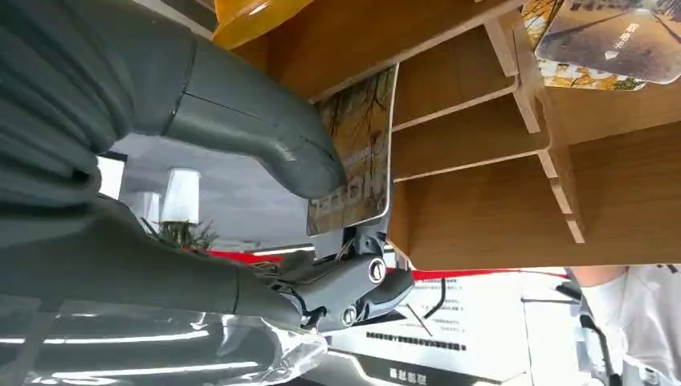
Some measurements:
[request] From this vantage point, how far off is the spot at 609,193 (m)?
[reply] 0.184
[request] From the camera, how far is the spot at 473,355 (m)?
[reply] 4.955
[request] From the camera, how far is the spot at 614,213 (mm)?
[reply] 180
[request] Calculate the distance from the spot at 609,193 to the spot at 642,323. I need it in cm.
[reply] 75.6
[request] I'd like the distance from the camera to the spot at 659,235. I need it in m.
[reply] 0.167
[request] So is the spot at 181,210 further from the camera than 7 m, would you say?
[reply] No
